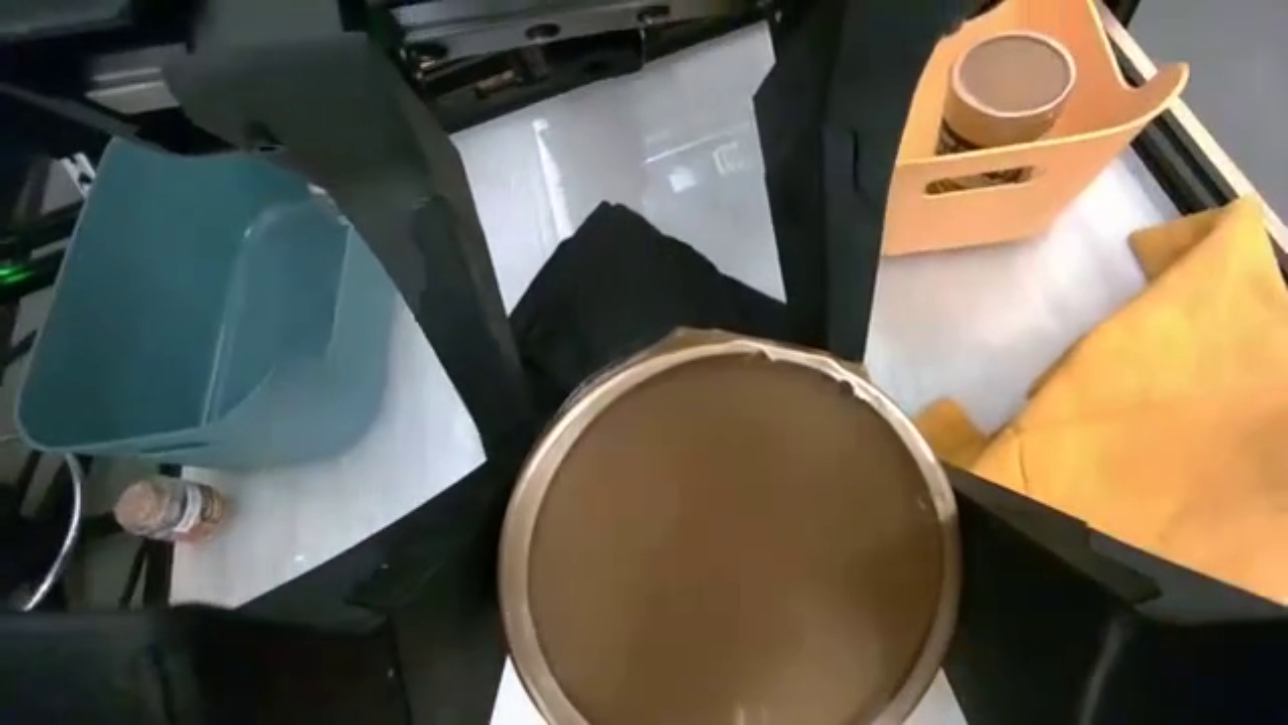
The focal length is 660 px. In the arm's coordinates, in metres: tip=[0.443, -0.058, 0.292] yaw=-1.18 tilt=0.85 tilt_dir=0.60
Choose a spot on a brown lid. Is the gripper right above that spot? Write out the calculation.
Brown lid: pixel (727, 544)
Where the gripper would land: (714, 476)
Error right in the picture ≈ 0.004 m
Error up in the picture ≈ -0.015 m
Picture right, in the arm's axes = (cos(yaw), sin(yaw)) = (cos(-1.18), sin(-1.18)) = (0.381, -0.925)
Picture up, in the arm's axes = (-sin(yaw), cos(yaw)) = (0.925, 0.381)
Move = error right × picture right + error up × picture up = 0.004 × (0.381, -0.925) + (-0.015) × (0.925, 0.381) = (-0.012, -0.009) m
Goal = tip + move = (0.443, -0.058) + (-0.012, -0.009) = (0.431, -0.067) m
Distance to move = √((-0.012)² + (-0.009)²) = 0.015 m
Lined up (within 0.02 m)? 0.015 < 0.02, so yes
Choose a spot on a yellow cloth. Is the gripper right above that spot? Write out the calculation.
Yellow cloth: pixel (1148, 403)
Where the gripper would land: (714, 476)
Error right in the picture ≈ 0.190 m
Error up in the picture ≈ 0.100 m
Picture right, in the arm's axes = (cos(yaw), sin(yaw)) = (cos(-1.18), sin(-1.18)) = (0.381, -0.925)
Picture up, in the arm's axes = (-sin(yaw), cos(yaw)) = (0.925, 0.381)
Move = error right × picture right + error up × picture up = 0.190 × (0.381, -0.925) + 0.100 × (0.925, 0.381) = (0.165, -0.138) m
Goal = tip + move = (0.443, -0.058) + (0.165, -0.138) = (0.608, -0.196) m
Distance to move = √(0.165² + (-0.138)²) = 0.215 m
Lined up (within 0.02 m)? 0.215 ≥ 0.02, so no
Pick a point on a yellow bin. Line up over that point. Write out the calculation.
Yellow bin: pixel (1007, 172)
Where the gripper would land: (714, 476)
Error right in the picture ≈ 0.139 m
Error up in the picture ≈ 0.221 m
Picture right, in the arm's axes = (cos(yaw), sin(yaw)) = (cos(-1.18), sin(-1.18)) = (0.381, -0.925)
Picture up, in the arm's axes = (-sin(yaw), cos(yaw)) = (0.925, 0.381)
Move = error right × picture right + error up × picture up = 0.139 × (0.381, -0.925) + 0.221 × (0.925, 0.381) = (0.257, -0.044) m
Goal = tip + move = (0.443, -0.058) + (0.257, -0.044) = (0.700, -0.102) m
Distance to move = √(0.257² + (-0.044)²) = 0.261 m
Lined up before the move (within 0.02 m)? 0.261 ≥ 0.02, so no
